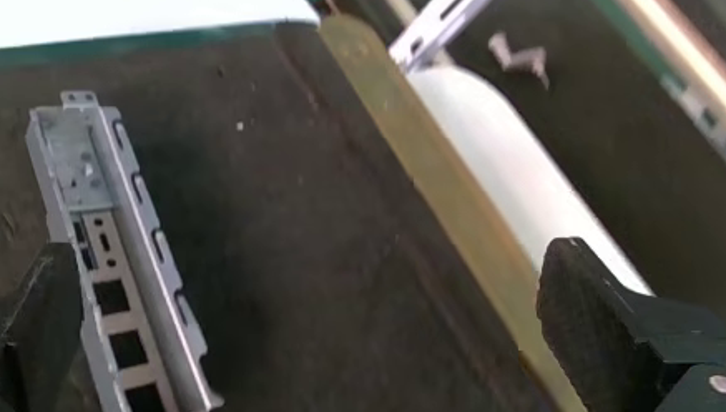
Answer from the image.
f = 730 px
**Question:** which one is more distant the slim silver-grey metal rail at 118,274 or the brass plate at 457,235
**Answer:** The brass plate.

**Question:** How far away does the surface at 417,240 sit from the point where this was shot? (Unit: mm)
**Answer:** 341 mm.

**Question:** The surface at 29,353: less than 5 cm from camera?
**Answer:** No.

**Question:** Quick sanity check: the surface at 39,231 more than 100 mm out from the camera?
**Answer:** Yes.

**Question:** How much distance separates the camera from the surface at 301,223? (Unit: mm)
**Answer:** 312 mm.

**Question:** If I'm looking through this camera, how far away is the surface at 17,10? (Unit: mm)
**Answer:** 399 mm.

